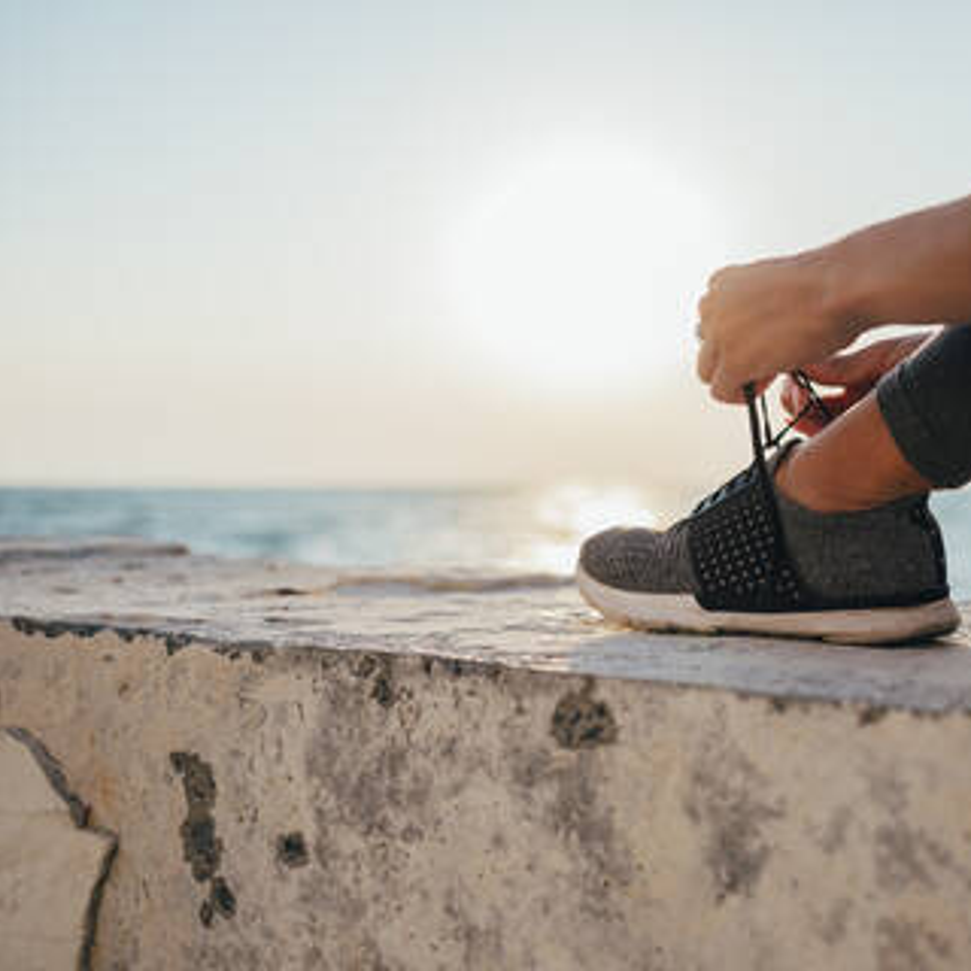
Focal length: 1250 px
**Question:** Give the depth of the shoe sole at (769, 623) relative to the camera.
1: 60.4 cm
2: 88.4 cm
3: 129.2 cm
**Answer:** 2

**Question:** Range to the spot at (666, 575)?
1: 32.7 cm
2: 94.6 cm
3: 55.6 cm
**Answer:** 2

**Question:** Check which of the sneaker at (775, 565) and the spot at (705, 699) is farther from the camera.
1: the spot at (705, 699)
2: the sneaker at (775, 565)
**Answer:** 2

**Question:** please estimate depth for the dark shoe upper at (811, 547)
1: 87.0 cm
2: 125.0 cm
3: 60.5 cm
4: 179.7 cm
**Answer:** 1

**Question:** depth from camera for the spot at (332, 775)
1: 53.9 cm
2: 80.5 cm
**Answer:** 2

**Question:** Give me the range from the camera to the spot at (735, 286).
1: 172.5 cm
2: 79.2 cm
**Answer:** 2

